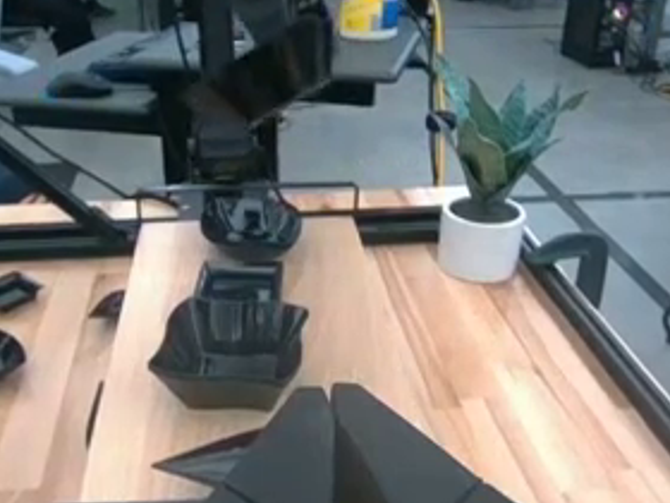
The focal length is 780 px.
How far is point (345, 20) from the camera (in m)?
1.383
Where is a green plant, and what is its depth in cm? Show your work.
Pixel: (501, 142)
Edge pixels: (474, 221), (505, 98)
Apparent span = √((505 − 474)² + (221 − 98)²) = 127 px
Real span ≈ 14.5 cm
Depth = focal length × real span / apparent span = 780 × 14.5 / 127 = 89.1 cm
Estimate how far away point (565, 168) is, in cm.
348.4
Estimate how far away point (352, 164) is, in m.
3.318
